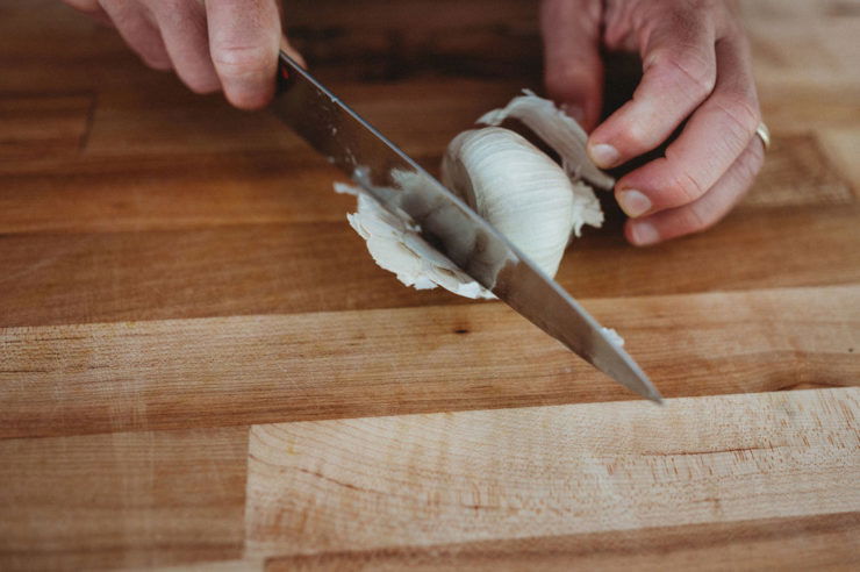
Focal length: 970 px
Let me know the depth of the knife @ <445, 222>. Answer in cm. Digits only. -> 28.1
